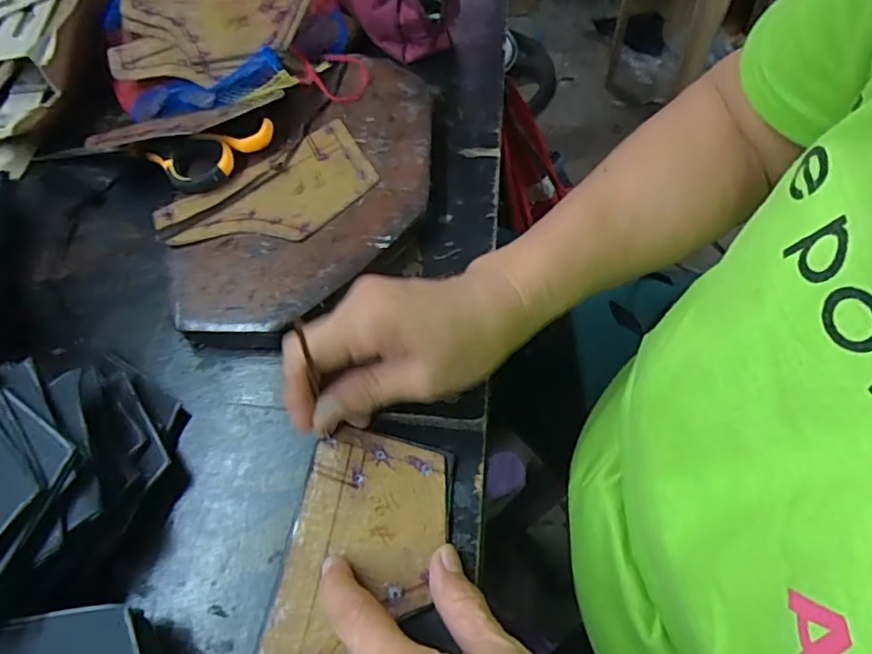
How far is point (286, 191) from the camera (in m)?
0.391
